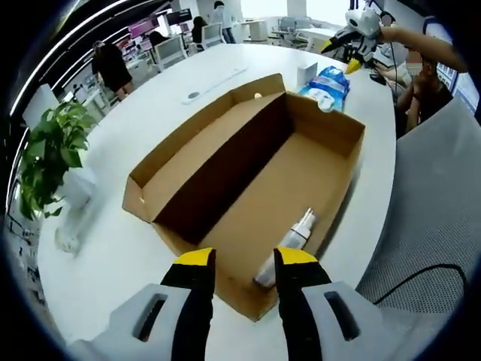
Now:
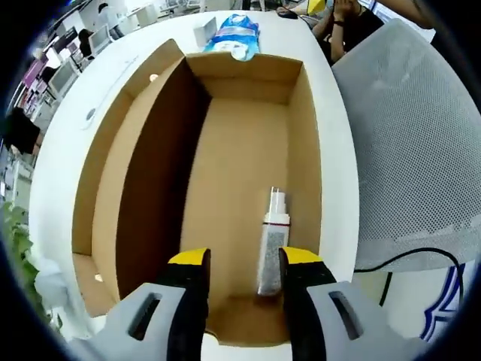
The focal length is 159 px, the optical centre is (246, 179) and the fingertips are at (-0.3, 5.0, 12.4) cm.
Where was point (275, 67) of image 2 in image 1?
[346, 124]
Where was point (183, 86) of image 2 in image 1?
[276, 114]
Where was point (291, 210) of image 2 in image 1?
[313, 230]
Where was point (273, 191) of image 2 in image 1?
[308, 211]
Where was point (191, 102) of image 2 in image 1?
[278, 127]
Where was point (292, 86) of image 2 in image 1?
[353, 144]
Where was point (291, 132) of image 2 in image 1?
[340, 180]
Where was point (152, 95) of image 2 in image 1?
[253, 110]
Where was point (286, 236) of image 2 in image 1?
[301, 245]
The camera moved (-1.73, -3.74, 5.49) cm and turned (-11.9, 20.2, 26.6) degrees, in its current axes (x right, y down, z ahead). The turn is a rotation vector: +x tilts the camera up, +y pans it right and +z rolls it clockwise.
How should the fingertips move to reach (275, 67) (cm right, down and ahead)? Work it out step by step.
Same point in image 1: (346, 124)
Lens distortion: too large to triangulate
Depth by eye ≈ 16.0 cm
Right of the camera ≈ 3.6 cm
Down from the camera ≈ -13.9 cm
From the fingertips = (right, down, depth) - fingertips = (3.6, -13.9, 16.0) - (-0.3, 5.0, 12.4) = (3.9, -18.9, 3.6) cm
Between the fingers? no
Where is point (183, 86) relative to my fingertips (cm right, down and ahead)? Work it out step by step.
Same point in image 1: (276, 114)
Lens distortion: too large to triangulate
Depth by eye ≈ 16.6 cm
Right of the camera ≈ -8.0 cm
Down from the camera ≈ -11.7 cm
From the fingertips = (right, down, depth) - fingertips = (-8.0, -11.7, 16.6) - (-0.3, 5.0, 12.4) = (-7.7, -16.7, 4.2) cm
Between the fingers? no
